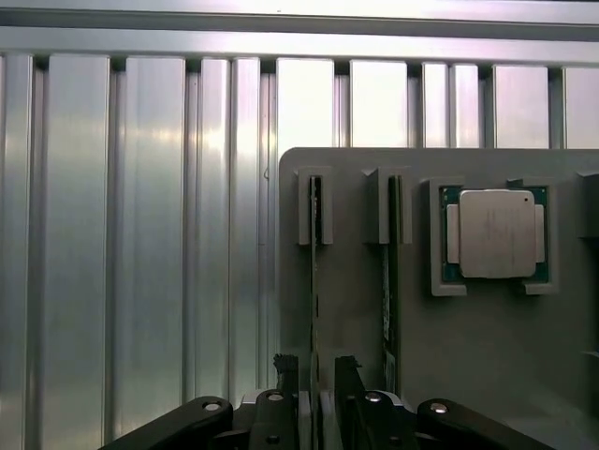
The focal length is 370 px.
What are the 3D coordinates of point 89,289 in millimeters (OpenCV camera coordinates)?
(-108, 31, 189)

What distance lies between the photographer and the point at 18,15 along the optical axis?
19.3 centimetres

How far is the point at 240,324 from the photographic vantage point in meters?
0.19

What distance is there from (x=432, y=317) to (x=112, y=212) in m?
0.17

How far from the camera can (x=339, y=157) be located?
19.1 centimetres

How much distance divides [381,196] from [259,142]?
7.3cm

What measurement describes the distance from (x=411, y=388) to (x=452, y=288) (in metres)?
0.06

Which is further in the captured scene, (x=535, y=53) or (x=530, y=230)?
(x=535, y=53)

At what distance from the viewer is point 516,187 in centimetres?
18.6

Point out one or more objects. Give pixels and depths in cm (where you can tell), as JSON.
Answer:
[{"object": "ram", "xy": [315, 272]}, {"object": "silver processor chip", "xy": [496, 233], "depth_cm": 17.7}]

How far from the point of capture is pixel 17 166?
19.0cm

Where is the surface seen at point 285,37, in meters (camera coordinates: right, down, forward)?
(-0.007, -0.104, 0.199)

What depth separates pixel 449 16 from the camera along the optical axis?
0.20m

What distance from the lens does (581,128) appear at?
0.663 ft

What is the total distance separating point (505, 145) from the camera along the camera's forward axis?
0.20 meters

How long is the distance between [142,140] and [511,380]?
0.23 metres
